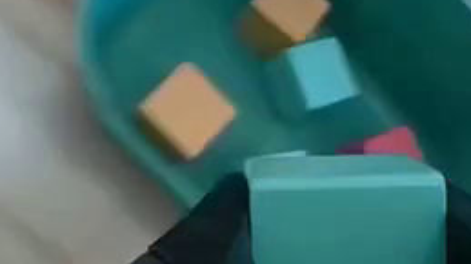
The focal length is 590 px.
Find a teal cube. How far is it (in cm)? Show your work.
Position in the image: (317, 73)
Opposite edges: (270, 90), (346, 65)
Span in pixels = sqrt((346 - 270)**2 + (90 - 65)**2) = 80 px
Actual span ~ 4.0 cm
Distance = focal length * actual span / span in pixels = 590 * 4.0 / 80 = 29.5 cm
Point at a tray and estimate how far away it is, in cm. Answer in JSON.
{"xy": [422, 64], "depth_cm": 30.0}
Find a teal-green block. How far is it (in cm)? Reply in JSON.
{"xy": [348, 228], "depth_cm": 9.1}
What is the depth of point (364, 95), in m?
0.319
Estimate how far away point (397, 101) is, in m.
0.322
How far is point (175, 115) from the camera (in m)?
0.238
